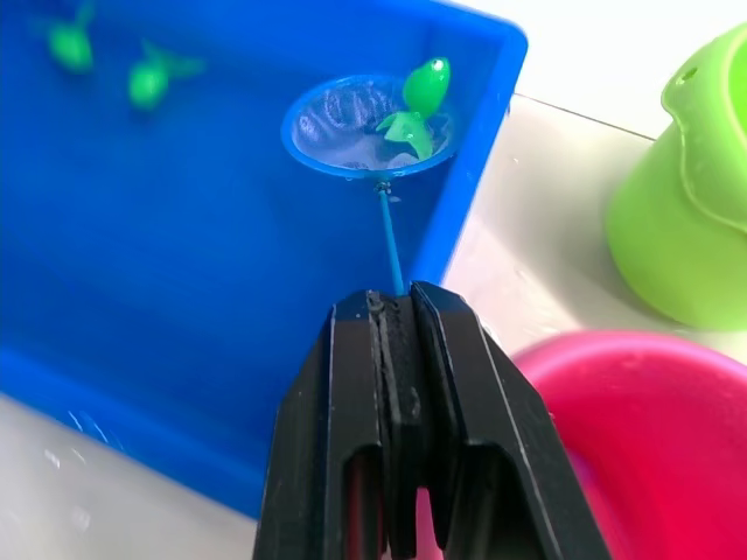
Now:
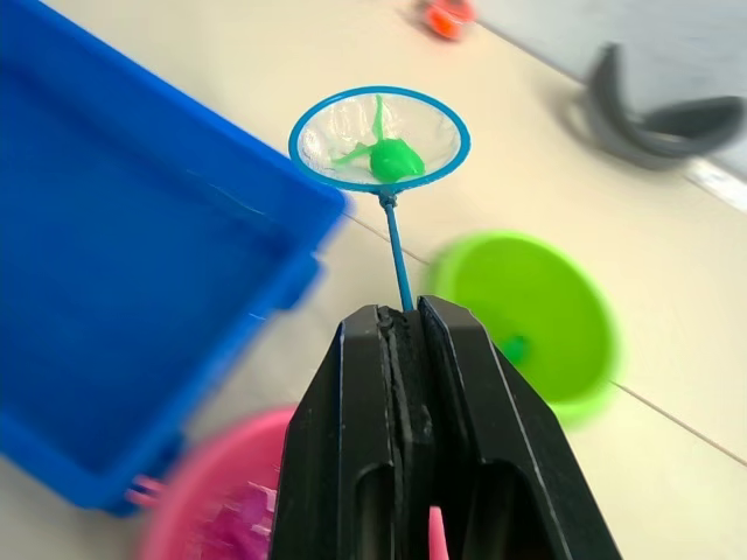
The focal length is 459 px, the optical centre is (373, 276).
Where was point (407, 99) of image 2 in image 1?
out of view
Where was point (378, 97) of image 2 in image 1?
out of view
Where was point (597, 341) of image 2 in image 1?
out of view
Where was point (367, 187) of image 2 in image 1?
moved
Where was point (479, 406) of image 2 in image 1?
on the gripper
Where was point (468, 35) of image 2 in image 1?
out of view
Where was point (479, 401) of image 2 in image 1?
on the gripper
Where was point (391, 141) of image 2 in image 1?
out of view
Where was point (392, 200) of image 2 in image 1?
moved
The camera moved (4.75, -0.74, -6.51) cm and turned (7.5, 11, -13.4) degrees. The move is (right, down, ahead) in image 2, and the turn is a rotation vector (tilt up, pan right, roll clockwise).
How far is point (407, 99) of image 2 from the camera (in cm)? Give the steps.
Same point in image 1: out of view, so can't triangulate
Depth by eye ≈ 19.8 cm
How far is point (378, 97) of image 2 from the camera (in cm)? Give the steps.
Same point in image 1: out of view, so can't triangulate
Depth by eye ≈ 19.9 cm
